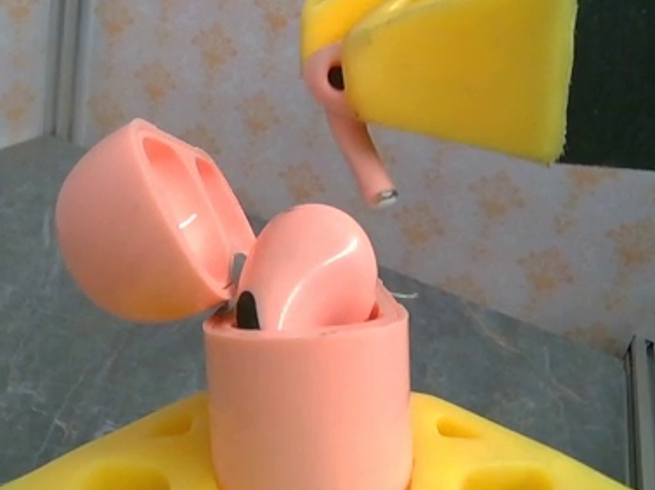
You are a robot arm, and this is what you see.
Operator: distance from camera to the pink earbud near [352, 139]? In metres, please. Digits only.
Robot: 0.118
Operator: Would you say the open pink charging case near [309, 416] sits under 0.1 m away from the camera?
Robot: yes
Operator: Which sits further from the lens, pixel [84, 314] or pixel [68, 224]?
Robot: pixel [84, 314]
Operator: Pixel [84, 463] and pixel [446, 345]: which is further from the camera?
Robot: pixel [446, 345]
